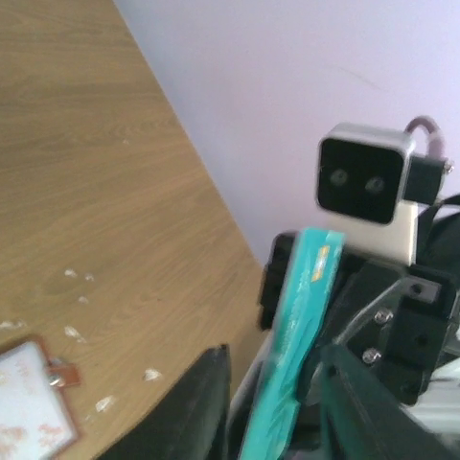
[request] distance gripper fingertips→the white card? Use cm. Leave out the unit.
[reply] 31.4
[request] how far till the fingertips are even with the strap at (x=424, y=219)
Use cm. Leave out the unit.
[reply] 17.0
[request] Tell me whether the strap at (x=424, y=219) is left or right of the end effector.
[reply] right
